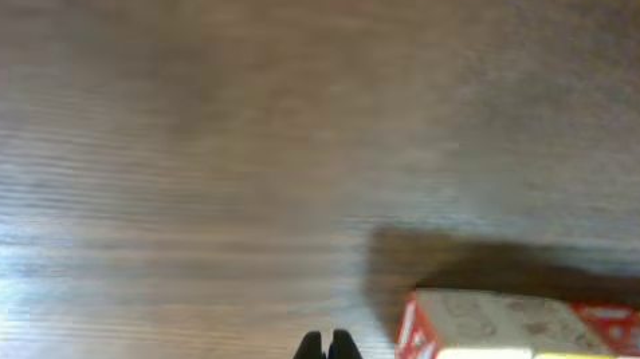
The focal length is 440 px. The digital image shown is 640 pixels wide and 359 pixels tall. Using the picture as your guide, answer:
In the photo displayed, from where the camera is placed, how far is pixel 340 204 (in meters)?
0.137

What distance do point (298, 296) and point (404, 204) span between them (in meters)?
0.048

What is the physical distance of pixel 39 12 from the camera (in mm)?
111

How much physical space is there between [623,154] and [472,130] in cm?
5.4

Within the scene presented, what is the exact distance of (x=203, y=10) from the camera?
114mm

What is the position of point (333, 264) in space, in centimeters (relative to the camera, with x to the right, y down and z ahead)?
(0.5, 2.9, 14.5)

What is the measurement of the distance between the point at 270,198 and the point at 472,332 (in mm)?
75

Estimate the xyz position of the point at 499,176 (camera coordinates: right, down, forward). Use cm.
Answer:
(5.8, -0.1, 13.9)

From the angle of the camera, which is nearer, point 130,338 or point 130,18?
point 130,18

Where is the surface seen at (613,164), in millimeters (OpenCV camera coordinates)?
(98, -5, 141)

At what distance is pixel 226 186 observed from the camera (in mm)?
132

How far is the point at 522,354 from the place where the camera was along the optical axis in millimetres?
127

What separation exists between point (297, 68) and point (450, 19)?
0.145ft

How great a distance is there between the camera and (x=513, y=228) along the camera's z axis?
0.146 m

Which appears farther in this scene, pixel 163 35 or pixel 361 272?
pixel 361 272

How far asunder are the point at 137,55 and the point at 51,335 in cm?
9.9

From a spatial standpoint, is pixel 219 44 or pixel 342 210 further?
pixel 342 210

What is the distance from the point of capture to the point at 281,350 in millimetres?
156

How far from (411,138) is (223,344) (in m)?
0.096

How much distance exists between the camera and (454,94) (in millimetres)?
128

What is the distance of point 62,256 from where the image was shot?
135 mm
